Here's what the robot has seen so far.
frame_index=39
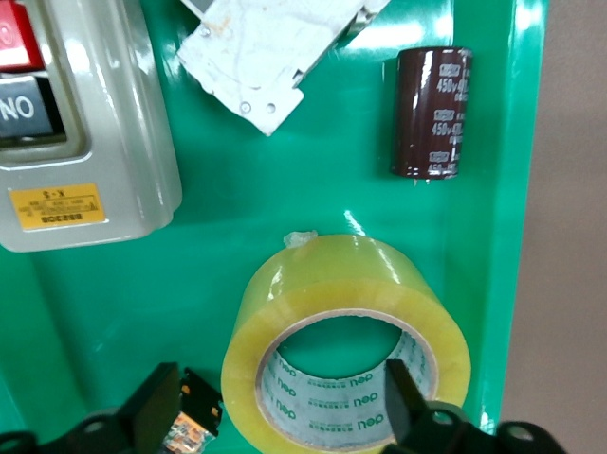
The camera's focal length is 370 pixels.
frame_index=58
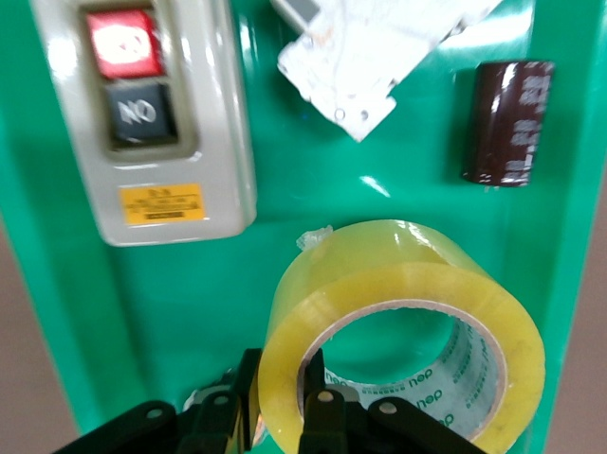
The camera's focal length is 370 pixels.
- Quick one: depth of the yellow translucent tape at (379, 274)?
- 12.4 centimetres
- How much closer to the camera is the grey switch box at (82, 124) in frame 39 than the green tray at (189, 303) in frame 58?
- 8.7 centimetres
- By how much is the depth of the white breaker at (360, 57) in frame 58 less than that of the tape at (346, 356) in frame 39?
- 8.0 centimetres
